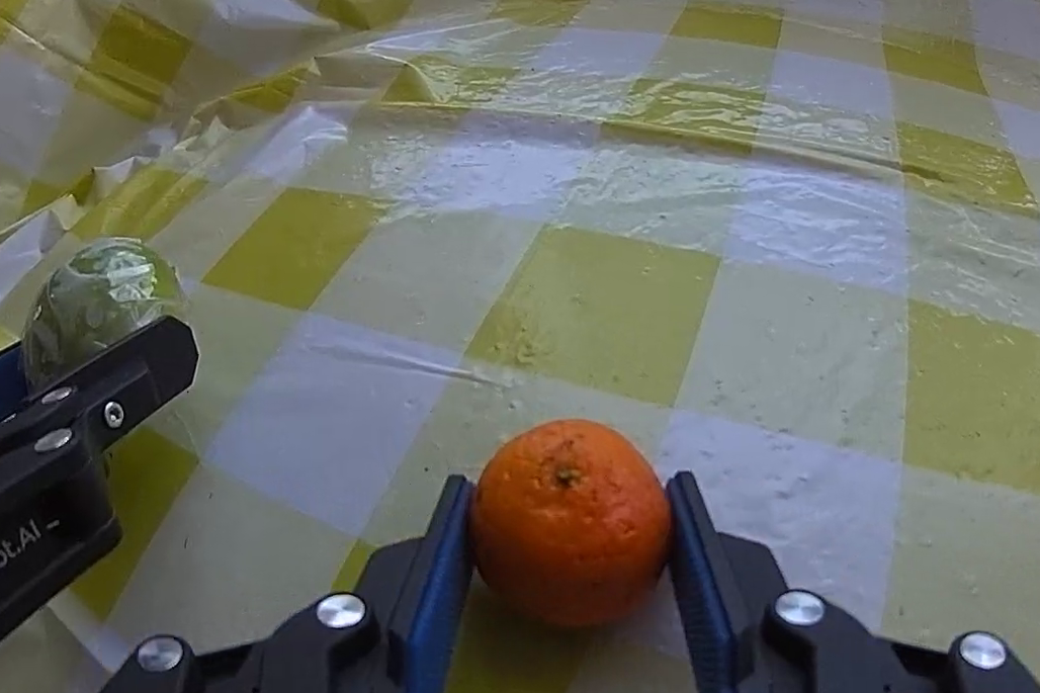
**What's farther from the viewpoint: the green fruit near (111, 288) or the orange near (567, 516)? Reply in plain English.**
Of the green fruit near (111, 288) and the orange near (567, 516), the one farther from the camera is the green fruit.

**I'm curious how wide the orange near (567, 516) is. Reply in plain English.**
For the orange near (567, 516), the width is 1.4 inches.

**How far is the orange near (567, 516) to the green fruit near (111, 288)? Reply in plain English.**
In the real scene, the orange near (567, 516) and the green fruit near (111, 288) are separated by 4.8 inches, point to point.

